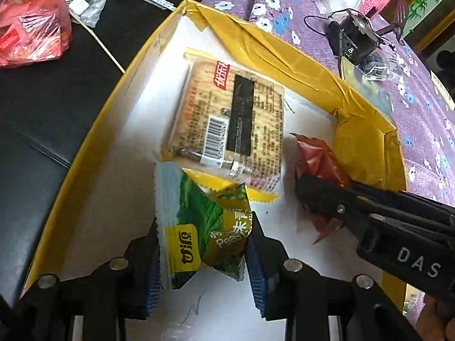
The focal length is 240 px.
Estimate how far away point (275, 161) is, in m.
0.143
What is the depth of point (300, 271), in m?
0.073
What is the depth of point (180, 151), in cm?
12.6
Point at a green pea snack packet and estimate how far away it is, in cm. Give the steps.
Pixel: (201, 228)
Opposite edges: (157, 226), (251, 218)
Apparent span = sqrt((251 - 157)^2 + (226 - 218)^2) = 94 px
True span: about 4.0 cm
Depth = focal length * true span / apparent span = 240 * 4.0 / 94 = 10.2 cm
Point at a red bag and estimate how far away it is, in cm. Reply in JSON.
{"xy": [31, 26], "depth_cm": 40.5}
